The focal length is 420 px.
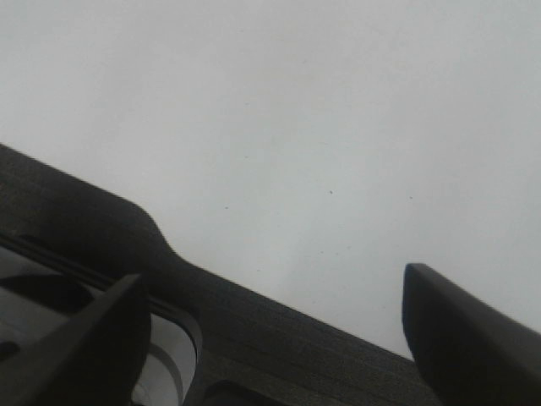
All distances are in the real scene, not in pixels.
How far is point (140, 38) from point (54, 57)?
71 mm

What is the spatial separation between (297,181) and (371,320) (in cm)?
12.3

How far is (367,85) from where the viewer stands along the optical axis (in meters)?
0.36

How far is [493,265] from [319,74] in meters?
0.21

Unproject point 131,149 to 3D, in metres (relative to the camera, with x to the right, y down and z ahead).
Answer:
(-0.113, -0.031, 0.343)

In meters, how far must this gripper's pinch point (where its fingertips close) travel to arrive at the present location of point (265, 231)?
0.22

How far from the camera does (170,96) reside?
0.35 meters

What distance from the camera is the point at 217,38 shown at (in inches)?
14.06

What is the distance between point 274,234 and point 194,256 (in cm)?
6.5

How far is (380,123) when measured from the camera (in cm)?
35.4

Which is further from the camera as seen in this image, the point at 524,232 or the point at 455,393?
the point at 524,232

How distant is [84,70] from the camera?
34.9cm

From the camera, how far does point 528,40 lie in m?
0.37

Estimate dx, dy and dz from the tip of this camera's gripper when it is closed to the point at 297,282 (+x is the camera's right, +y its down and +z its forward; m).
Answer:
(0.021, 0.043, 0.213)

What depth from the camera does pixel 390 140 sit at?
0.35 metres

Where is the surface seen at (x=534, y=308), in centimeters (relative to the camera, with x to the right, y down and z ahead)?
(21.0, 9.6, 33.9)

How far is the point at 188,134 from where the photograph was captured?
347 millimetres

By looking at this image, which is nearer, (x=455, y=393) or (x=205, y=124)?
(x=455, y=393)

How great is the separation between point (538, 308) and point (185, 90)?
0.33 m

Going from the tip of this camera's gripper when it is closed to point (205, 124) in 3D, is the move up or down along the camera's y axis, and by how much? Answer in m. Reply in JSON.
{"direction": "up", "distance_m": 0.083}

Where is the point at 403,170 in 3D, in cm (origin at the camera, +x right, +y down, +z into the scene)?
(11.0, -1.4, 34.9)

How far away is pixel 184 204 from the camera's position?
1.112ft

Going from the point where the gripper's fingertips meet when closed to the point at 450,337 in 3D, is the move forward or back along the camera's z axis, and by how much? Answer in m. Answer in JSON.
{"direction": "back", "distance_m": 0.025}

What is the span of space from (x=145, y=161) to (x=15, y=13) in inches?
6.52

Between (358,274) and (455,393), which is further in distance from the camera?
(358,274)
